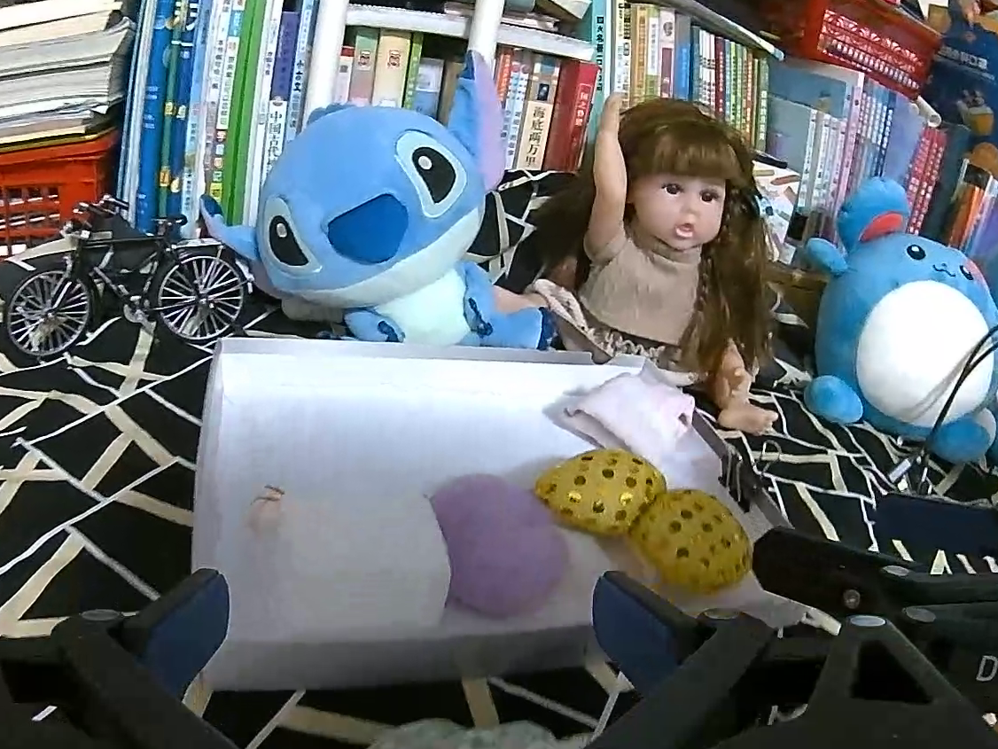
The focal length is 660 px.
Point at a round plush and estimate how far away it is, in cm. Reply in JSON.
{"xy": [598, 494], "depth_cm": 30.0}
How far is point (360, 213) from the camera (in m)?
0.352
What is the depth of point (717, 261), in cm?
44.5
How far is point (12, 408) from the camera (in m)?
0.344
